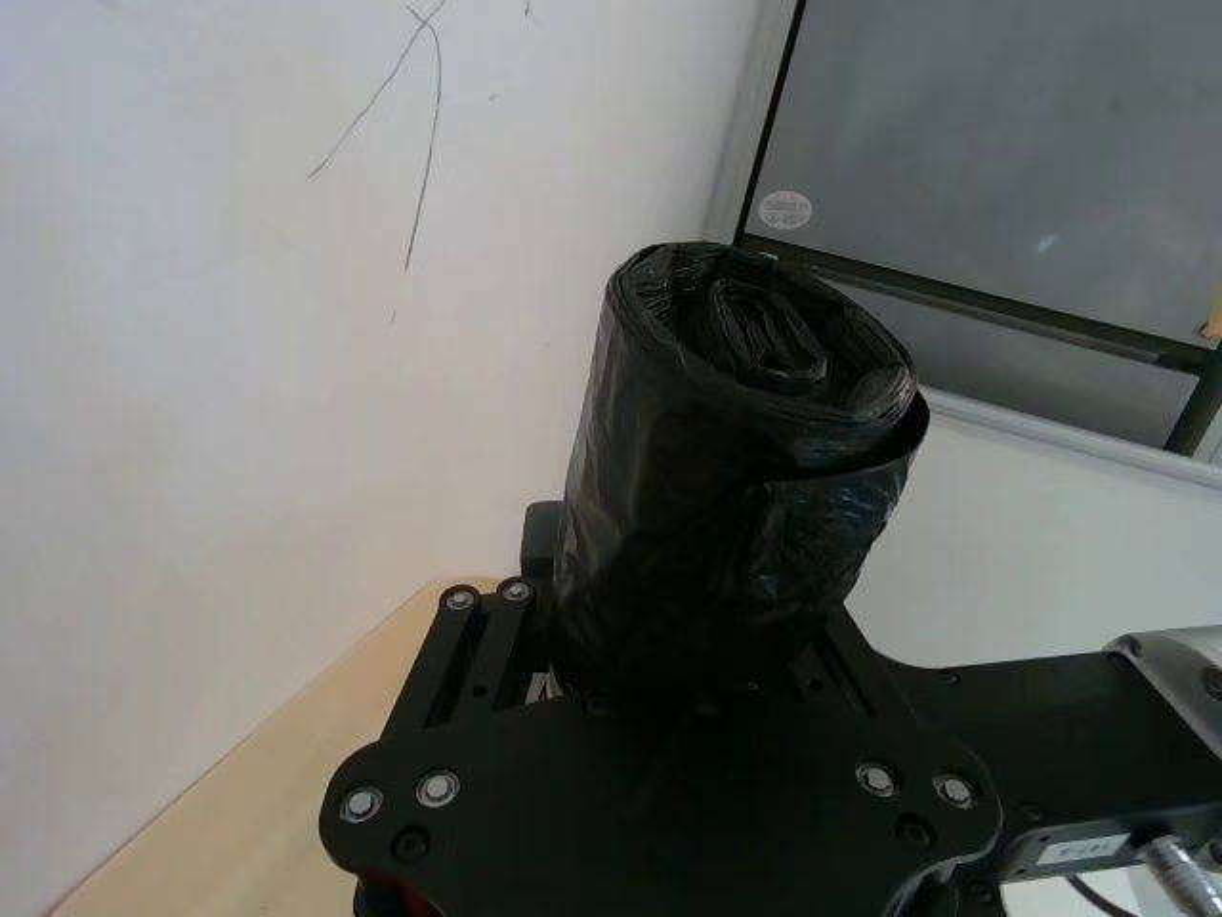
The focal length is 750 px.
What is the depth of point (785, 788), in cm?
11.6
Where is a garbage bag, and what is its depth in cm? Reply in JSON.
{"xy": [757, 415], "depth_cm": 10.4}
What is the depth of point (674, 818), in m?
0.112
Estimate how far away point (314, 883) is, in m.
0.410
